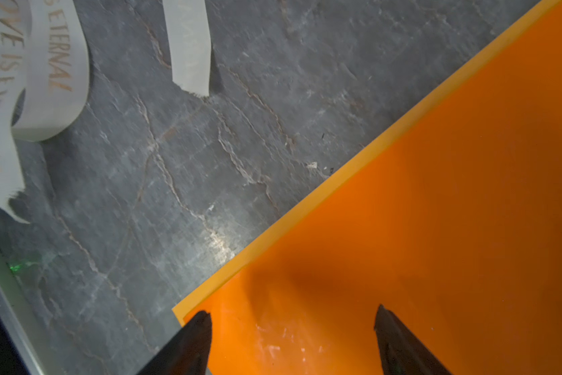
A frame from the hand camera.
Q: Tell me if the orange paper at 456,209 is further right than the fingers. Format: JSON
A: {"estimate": true}
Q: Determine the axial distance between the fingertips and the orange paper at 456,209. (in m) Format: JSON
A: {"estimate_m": 0.043}
